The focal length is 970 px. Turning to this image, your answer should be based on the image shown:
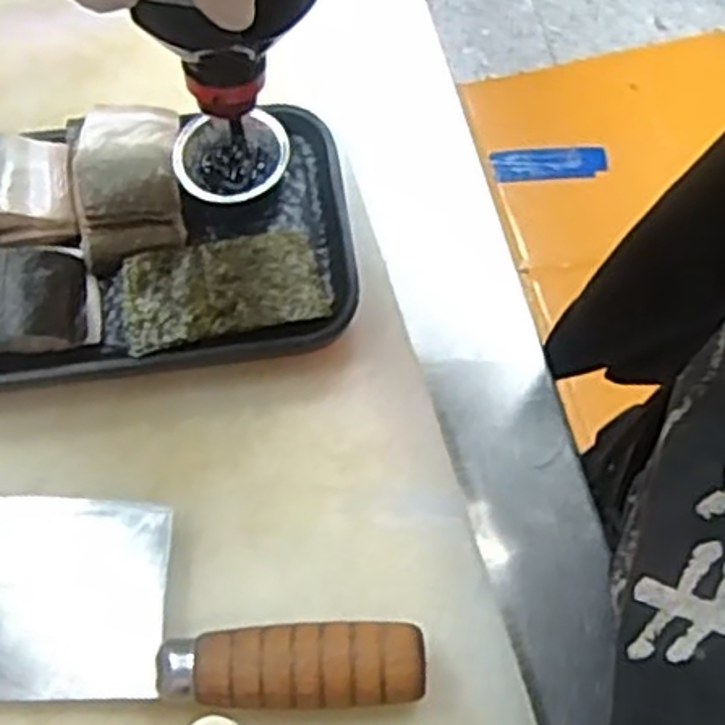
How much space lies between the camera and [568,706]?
1.368 ft

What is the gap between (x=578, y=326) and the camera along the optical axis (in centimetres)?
46.7

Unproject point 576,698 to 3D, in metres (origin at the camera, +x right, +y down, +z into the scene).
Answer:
(0.091, 0.144, 0.418)

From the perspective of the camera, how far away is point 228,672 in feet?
1.229

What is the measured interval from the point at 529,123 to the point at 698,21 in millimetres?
374

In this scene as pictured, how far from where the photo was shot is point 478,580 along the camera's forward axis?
418 mm

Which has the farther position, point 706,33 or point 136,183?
point 706,33

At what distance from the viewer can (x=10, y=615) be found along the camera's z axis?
39.8 centimetres

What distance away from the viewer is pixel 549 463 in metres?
0.459

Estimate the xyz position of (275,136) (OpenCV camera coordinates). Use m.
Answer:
(-0.042, -0.109, 0.471)

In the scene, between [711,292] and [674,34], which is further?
[674,34]

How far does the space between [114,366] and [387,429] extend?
0.414 ft

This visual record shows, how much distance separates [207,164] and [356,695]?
0.840 ft

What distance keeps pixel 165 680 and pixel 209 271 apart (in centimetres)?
18.0

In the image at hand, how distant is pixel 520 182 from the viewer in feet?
4.925

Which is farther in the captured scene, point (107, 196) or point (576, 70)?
point (576, 70)

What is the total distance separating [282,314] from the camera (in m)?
0.438

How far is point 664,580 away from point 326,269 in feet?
0.822

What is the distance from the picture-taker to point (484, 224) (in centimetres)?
55.3

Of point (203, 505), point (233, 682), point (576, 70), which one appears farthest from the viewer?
point (576, 70)

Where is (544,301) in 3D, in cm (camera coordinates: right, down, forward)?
(25.9, -8.6, 140.2)

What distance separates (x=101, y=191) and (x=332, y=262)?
0.363ft

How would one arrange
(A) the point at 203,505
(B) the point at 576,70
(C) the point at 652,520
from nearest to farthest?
(C) the point at 652,520, (A) the point at 203,505, (B) the point at 576,70
